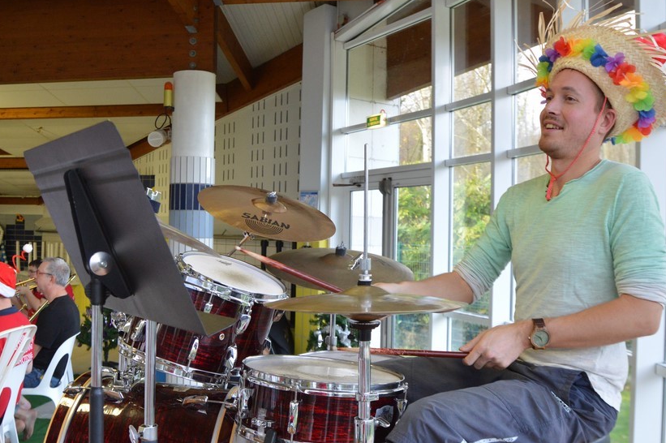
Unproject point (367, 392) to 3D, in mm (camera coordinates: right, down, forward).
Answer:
(81, 409, 1611)

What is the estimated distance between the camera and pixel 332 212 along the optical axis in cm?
707

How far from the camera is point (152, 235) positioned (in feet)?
4.42

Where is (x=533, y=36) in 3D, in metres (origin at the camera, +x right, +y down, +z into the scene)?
(1.32, -1.22, 4.49)

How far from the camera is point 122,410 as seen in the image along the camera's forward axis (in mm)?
2297

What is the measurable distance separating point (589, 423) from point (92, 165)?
4.55 feet

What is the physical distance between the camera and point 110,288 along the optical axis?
59.2 inches

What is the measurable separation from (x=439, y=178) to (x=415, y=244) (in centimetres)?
72

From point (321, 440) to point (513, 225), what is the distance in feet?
2.89

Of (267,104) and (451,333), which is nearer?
(451,333)

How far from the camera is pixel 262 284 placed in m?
2.65

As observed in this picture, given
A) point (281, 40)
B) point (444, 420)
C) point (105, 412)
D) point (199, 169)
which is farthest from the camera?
point (281, 40)

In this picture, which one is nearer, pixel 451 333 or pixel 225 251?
pixel 451 333

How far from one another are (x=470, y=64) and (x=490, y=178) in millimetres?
954

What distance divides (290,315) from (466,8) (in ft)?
10.6

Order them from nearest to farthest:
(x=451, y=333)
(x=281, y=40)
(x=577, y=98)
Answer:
(x=577, y=98) < (x=451, y=333) < (x=281, y=40)

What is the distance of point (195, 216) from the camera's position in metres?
6.59

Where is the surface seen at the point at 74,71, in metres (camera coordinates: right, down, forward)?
(-2.76, -1.60, 7.10)

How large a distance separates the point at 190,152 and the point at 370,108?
186 centimetres

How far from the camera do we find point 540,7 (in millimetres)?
4396

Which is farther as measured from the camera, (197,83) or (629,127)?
(197,83)

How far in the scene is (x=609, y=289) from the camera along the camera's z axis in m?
1.83

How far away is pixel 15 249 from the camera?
18.1 m
